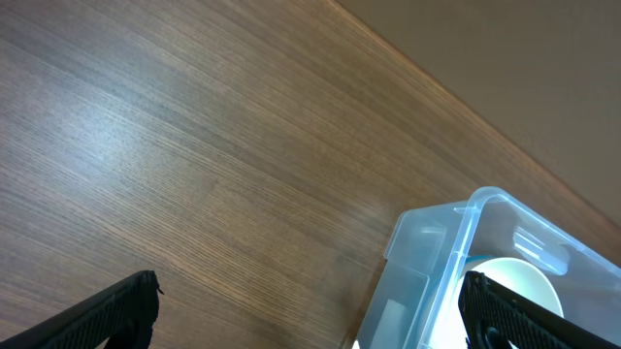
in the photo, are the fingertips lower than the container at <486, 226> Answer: Yes.
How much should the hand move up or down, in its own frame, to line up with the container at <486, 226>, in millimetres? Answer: The gripper should go 125 mm down.
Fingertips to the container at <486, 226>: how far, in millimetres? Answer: Distance is 308 mm.
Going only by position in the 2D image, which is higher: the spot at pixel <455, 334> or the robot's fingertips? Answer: The robot's fingertips are higher in the 2D image.
